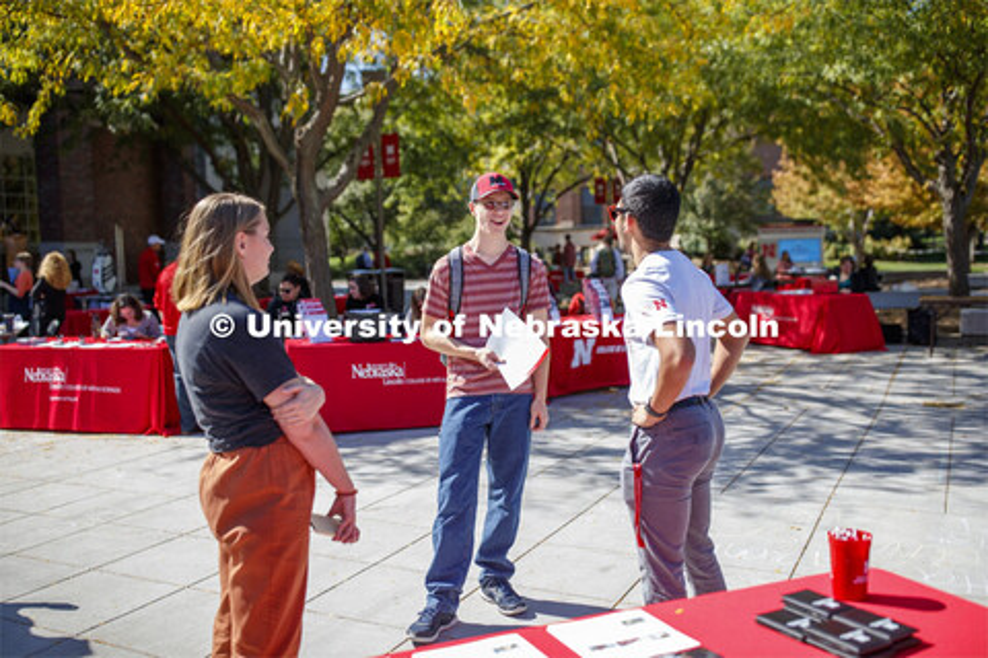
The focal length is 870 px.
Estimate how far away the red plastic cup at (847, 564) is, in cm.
231.2
